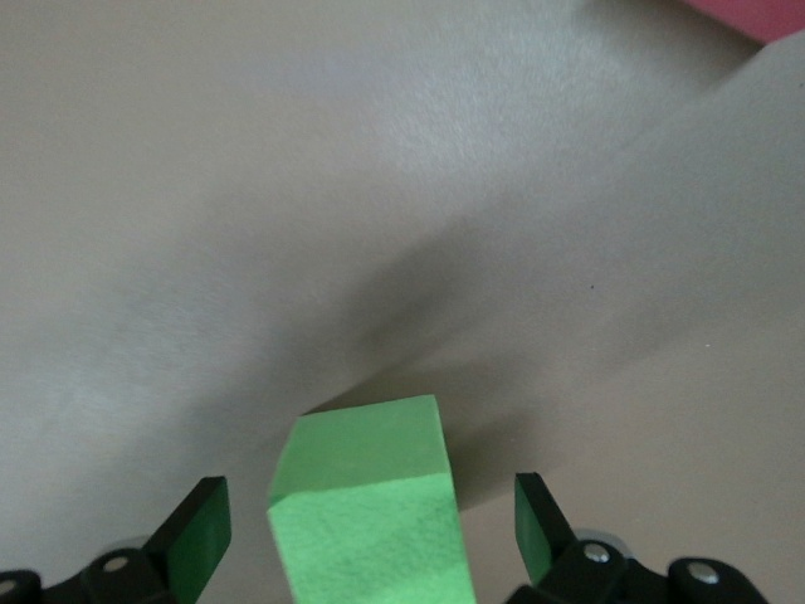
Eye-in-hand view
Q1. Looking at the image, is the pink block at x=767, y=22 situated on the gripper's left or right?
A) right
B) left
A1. A)

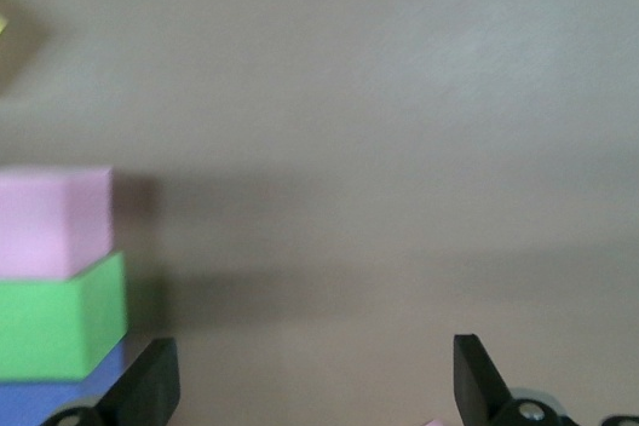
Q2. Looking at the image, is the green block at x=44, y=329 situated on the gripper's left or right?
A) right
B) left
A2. B)

